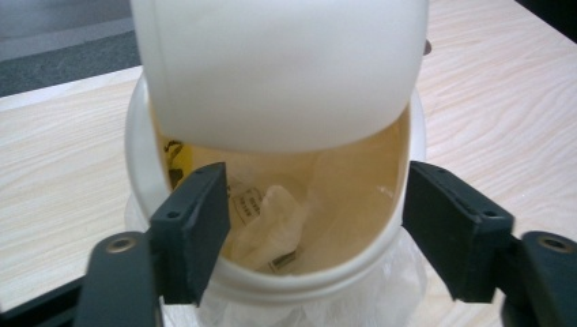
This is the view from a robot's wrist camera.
1. How far from the camera would you say point (369,301) is?
approximately 237 mm
2. Please tell me the depth of point (166,245) as seen from the camera.
approximately 67 mm
3. I need to know which is nearer the camera, point (23,282) or point (472,63).
point (23,282)
4. Determine the additional camera distance of point (425,60) over point (192,198).
approximately 319 mm
5. Say whether point (508,97) is located less than 740 mm from the camera that shot this. True or false?
true
